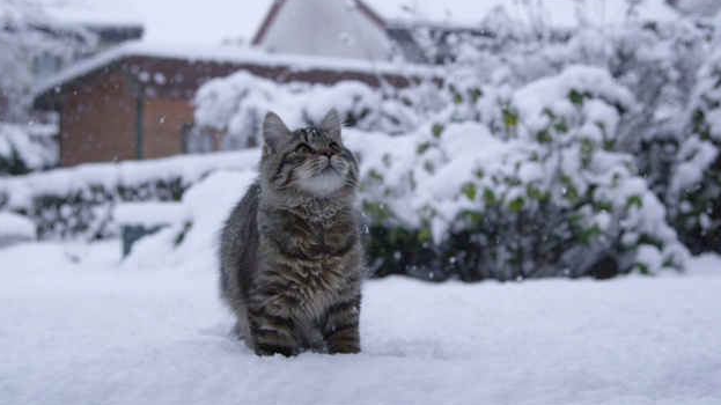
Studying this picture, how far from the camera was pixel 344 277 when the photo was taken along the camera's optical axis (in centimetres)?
226

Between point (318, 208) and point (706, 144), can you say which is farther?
point (706, 144)

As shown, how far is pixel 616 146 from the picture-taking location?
621 cm

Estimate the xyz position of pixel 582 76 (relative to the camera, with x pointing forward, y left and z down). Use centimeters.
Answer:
(532, -174, -99)

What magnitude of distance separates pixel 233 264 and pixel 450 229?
287 cm

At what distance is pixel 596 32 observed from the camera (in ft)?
21.1

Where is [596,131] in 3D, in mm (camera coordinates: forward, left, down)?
(5024, -1749, -527)

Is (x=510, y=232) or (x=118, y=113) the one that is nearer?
(x=510, y=232)

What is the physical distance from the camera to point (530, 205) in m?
5.18

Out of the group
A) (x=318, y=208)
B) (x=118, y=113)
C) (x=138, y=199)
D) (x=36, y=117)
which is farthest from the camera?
(x=36, y=117)

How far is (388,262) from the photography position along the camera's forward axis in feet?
18.3

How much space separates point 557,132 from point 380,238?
1.61 metres

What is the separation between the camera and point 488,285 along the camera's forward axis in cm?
436

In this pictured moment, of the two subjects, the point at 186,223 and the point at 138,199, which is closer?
the point at 186,223

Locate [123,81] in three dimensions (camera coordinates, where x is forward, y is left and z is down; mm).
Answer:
(12430, 4351, -2218)

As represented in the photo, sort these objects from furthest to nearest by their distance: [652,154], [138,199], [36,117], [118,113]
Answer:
1. [36,117]
2. [118,113]
3. [138,199]
4. [652,154]

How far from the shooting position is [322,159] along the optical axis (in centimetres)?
224

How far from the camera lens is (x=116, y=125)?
1292 centimetres

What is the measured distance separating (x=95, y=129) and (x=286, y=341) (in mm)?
12757

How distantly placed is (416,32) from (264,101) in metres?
2.05

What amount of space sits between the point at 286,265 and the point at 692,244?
5228mm

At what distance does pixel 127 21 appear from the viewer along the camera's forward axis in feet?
65.6

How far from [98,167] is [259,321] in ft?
29.9
